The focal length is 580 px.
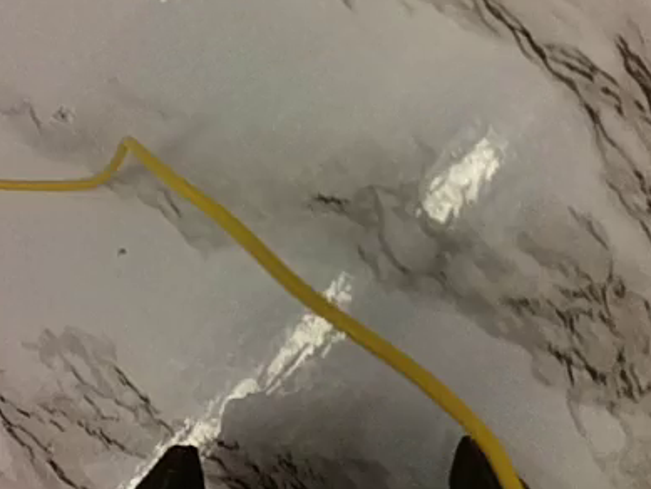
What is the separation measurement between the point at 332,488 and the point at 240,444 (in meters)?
0.020

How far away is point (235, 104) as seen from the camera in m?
0.111

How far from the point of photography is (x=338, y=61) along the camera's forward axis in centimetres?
10.9

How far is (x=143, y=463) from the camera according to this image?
0.367 ft

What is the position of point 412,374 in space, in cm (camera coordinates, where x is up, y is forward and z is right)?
(-2.4, 10.6, 1.6)

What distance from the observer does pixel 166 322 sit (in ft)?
0.367

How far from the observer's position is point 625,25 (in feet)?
0.334

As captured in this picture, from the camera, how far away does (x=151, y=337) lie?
0.112 m

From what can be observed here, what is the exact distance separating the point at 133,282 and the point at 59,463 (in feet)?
0.153

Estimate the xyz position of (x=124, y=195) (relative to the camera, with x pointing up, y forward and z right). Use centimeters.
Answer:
(1.0, 11.4, -4.1)

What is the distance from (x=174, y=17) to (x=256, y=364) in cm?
7.4

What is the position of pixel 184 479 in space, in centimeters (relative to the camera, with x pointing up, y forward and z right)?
(-3.7, 8.4, -2.2)

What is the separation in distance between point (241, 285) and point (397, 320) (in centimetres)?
3.0

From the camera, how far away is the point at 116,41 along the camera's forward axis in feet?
0.378

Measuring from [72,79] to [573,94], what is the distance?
106 mm

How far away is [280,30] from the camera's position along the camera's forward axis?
0.363 ft

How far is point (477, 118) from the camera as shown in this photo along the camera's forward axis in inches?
4.15
